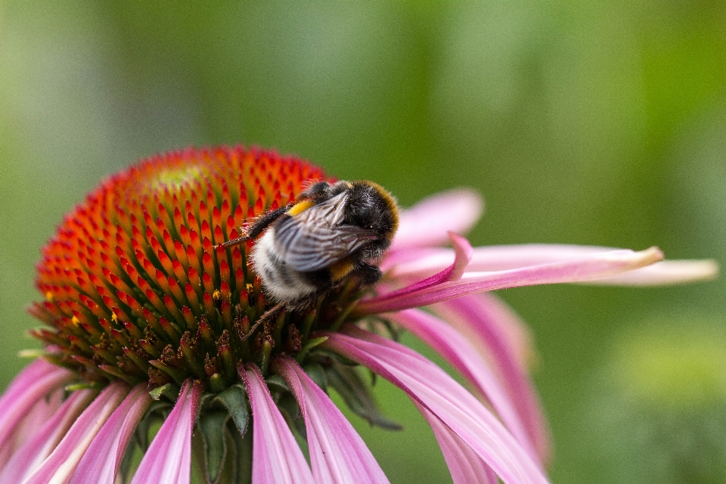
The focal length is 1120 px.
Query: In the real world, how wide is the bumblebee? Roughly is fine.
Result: Approx. 9 mm
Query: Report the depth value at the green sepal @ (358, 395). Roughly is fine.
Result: Approx. 118 mm
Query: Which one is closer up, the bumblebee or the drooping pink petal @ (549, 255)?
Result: The bumblebee
